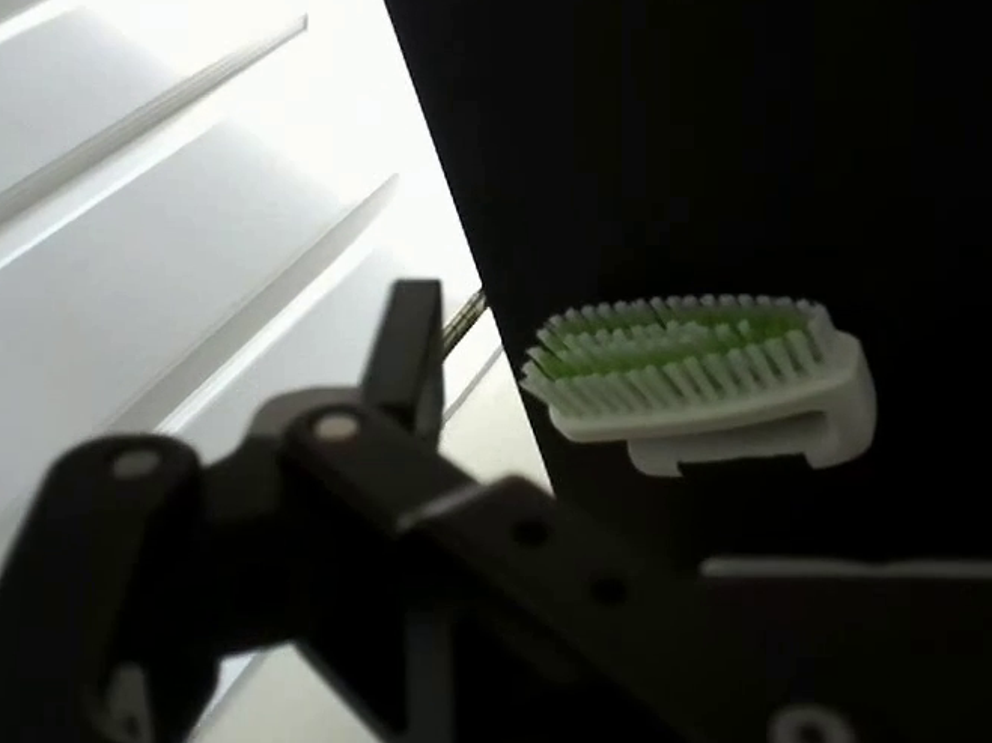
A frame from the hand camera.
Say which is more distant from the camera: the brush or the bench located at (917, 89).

The brush.

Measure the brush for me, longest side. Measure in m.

0.103 m.

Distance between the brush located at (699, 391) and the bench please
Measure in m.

0.109 m.

